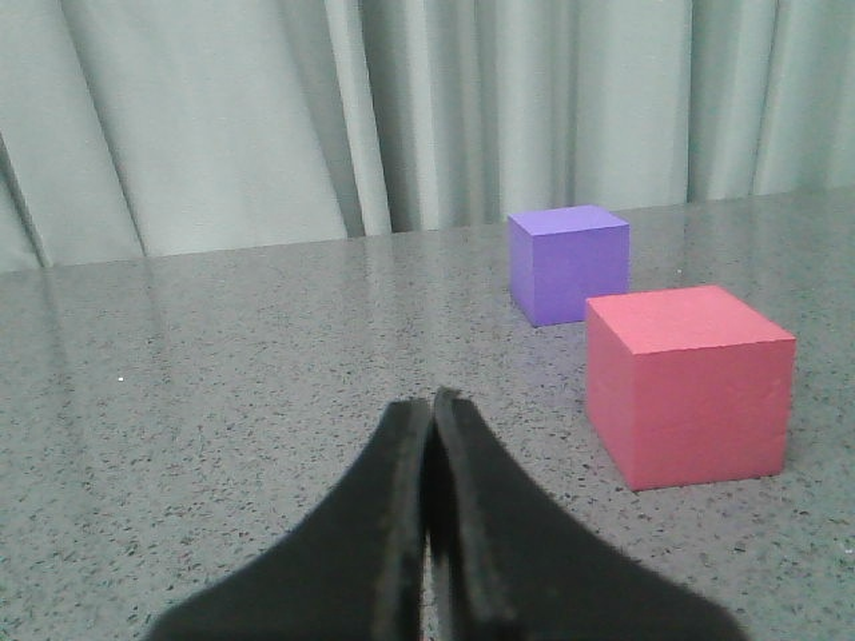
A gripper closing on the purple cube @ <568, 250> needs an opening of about 76 millimetres.
